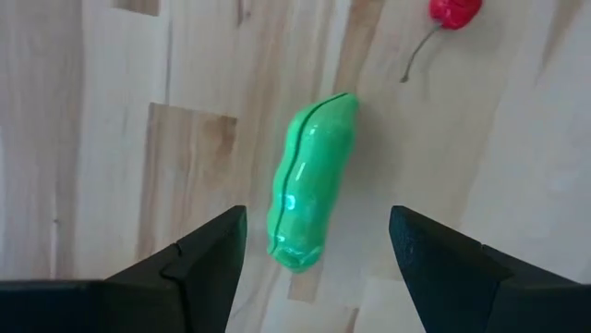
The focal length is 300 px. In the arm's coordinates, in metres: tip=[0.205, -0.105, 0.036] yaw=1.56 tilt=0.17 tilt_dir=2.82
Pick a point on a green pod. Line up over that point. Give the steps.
Green pod: at (313, 180)
Spot straight below the gripper: (317, 200)
Offset right in the picture ≈ -0.002 m
Offset up in the picture ≈ 0.009 m
Picture right, in the arm's axes = (cos(yaw), sin(yaw)) = (cos(1.56), sin(1.56)) = (0.011, 1.000)
Picture up, in the arm's axes = (-sin(yaw), cos(yaw)) = (-1.000, 0.011)
Move = offset right × picture right + offset up × picture up = -0.002 × (0.011, 1.000) + 0.009 × (-1.000, 0.011) = (-0.009, -0.002) m
Goal = tip + move = (0.205, -0.105) + (-0.009, -0.002) = (0.196, -0.107) m
Distance to move = √((-0.009)² + (-0.002)²) = 0.009 m
Lined up to begin with (within 0.02 m)? 0.009 < 0.02, so yes
